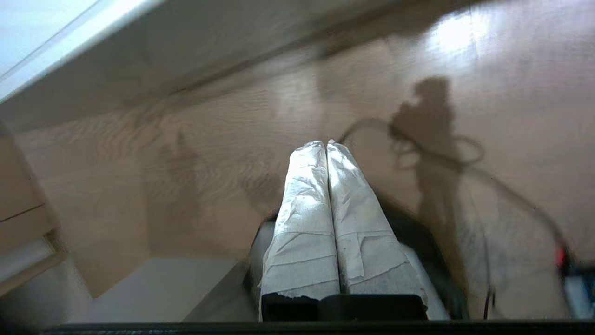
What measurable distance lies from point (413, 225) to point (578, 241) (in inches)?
14.00

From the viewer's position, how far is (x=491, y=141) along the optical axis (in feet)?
2.221

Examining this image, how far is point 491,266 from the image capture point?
78.1 centimetres

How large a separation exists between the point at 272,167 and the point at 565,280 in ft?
2.667

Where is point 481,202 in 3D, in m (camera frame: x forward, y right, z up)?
(0.733, 0.450, -0.086)

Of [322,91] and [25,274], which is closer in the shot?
[322,91]

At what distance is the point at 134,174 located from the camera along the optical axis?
128.2 centimetres

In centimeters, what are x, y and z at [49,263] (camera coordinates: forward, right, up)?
(174.3, -149.4, -56.8)

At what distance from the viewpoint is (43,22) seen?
278mm

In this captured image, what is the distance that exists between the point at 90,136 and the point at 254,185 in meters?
0.866

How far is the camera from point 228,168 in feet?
3.439

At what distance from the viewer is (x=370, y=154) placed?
81.2 cm

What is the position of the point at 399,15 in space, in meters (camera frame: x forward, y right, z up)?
(0.666, 0.224, 0.344)

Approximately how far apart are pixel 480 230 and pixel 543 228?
130 millimetres

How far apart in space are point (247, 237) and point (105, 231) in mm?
944

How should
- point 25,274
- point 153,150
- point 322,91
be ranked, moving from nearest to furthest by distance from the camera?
1. point 322,91
2. point 153,150
3. point 25,274

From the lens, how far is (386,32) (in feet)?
2.265

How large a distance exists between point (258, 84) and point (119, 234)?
1170mm

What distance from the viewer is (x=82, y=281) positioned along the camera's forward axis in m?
1.881

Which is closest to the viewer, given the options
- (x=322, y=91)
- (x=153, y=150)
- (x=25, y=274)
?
(x=322, y=91)

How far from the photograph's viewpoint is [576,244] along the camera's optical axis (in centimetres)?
68.0

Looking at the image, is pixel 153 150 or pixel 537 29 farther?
pixel 153 150
